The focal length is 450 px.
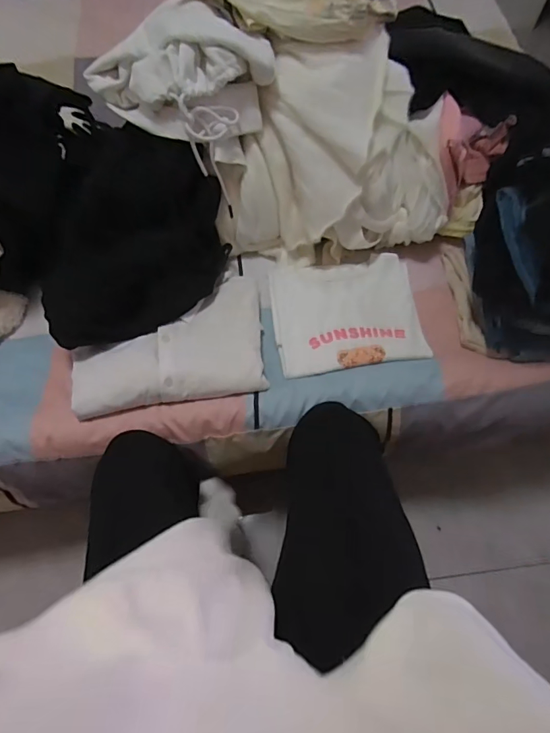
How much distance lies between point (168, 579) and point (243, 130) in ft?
2.050

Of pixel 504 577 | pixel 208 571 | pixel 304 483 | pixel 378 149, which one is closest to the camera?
pixel 208 571

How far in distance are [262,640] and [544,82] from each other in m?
0.973

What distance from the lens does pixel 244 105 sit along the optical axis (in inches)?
26.48

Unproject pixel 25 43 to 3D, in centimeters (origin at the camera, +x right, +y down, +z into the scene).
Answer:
(-66.9, -86.5, 119.9)

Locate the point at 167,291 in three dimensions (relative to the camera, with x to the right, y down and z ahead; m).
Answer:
(-0.170, -0.119, 0.712)

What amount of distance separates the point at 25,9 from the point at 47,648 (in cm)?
150.2

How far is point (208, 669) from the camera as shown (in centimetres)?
35.4

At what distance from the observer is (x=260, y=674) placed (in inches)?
13.88

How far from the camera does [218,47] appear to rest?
2.000ft

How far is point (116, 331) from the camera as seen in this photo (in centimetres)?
66.0

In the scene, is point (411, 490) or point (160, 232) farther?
point (411, 490)

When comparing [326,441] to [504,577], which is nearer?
[326,441]

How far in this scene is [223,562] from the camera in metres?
0.507

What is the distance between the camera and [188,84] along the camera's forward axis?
24.20 inches

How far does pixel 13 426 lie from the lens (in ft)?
2.147

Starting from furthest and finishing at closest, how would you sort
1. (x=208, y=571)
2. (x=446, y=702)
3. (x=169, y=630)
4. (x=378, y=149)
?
(x=378, y=149)
(x=208, y=571)
(x=169, y=630)
(x=446, y=702)

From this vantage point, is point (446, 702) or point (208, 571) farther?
point (208, 571)

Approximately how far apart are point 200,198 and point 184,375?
0.296 meters

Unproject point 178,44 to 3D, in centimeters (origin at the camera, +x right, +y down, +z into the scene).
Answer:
(-13.4, -44.8, 62.2)

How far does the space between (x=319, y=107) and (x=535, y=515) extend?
0.945 metres

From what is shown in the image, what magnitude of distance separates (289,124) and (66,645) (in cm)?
69.4

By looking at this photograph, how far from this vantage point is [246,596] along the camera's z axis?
0.468 m
